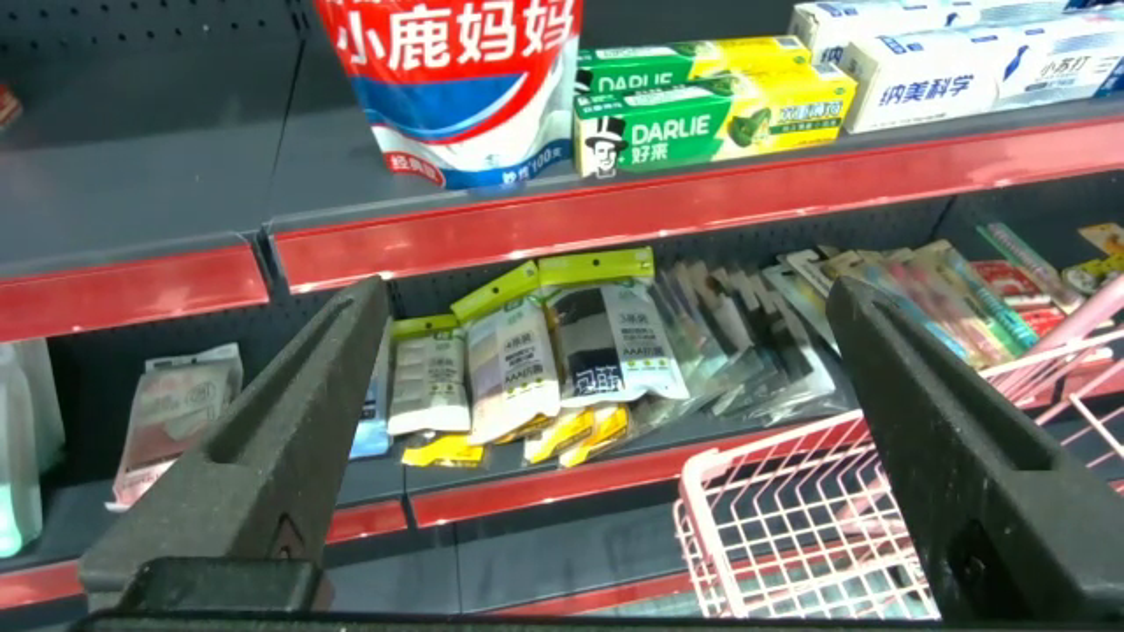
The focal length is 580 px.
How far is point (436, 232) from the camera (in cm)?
35.7
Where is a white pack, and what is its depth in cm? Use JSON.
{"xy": [427, 394], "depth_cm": 67.7}
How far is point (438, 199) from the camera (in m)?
0.35
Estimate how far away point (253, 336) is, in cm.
78.0
